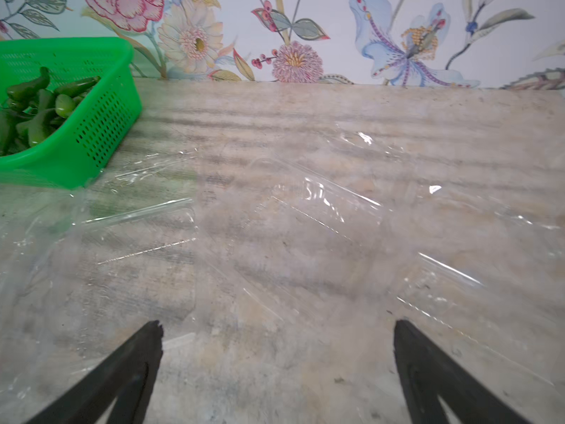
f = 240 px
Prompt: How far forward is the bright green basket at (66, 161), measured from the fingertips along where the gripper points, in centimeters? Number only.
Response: 23.5

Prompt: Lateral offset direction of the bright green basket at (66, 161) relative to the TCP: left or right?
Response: left

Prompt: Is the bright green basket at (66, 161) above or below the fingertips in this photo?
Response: above

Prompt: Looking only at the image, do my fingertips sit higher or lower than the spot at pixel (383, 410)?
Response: higher

